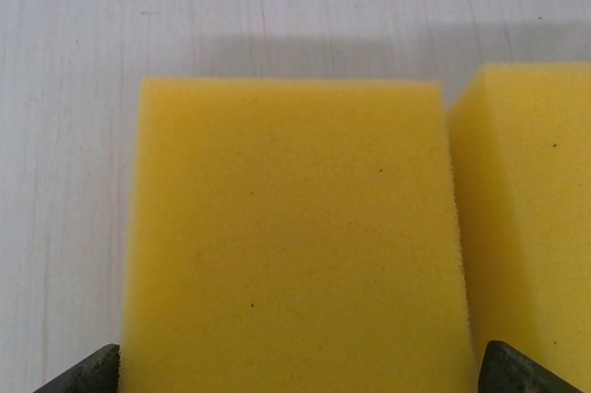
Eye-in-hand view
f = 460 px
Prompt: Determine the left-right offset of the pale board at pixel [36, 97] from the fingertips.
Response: left by 7.5 centimeters

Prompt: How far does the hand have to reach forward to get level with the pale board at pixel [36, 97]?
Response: 5.6 centimeters

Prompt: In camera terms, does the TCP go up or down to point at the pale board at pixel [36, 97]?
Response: up

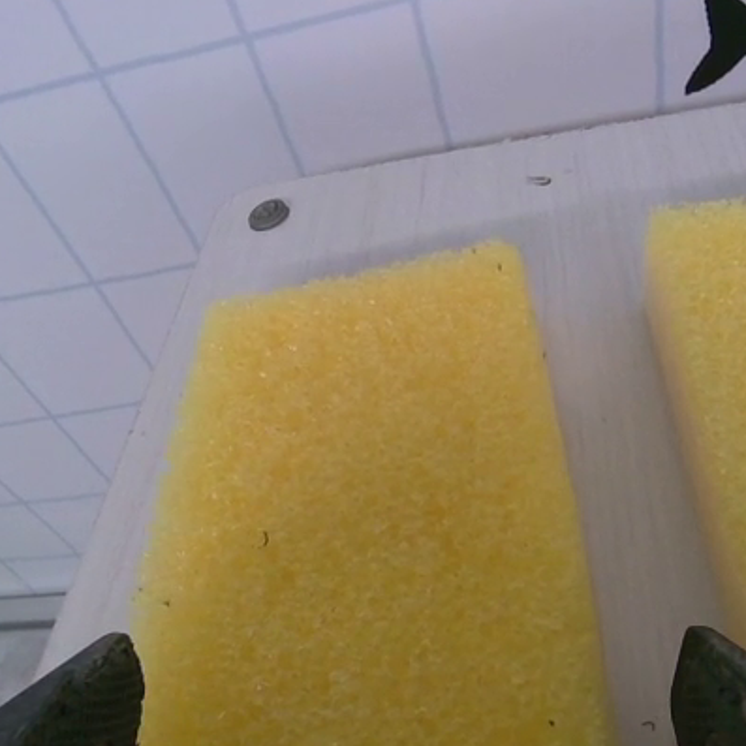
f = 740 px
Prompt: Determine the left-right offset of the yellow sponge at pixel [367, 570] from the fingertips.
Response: left by 0.6 centimeters

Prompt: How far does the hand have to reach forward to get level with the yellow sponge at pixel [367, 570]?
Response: 2.1 centimeters

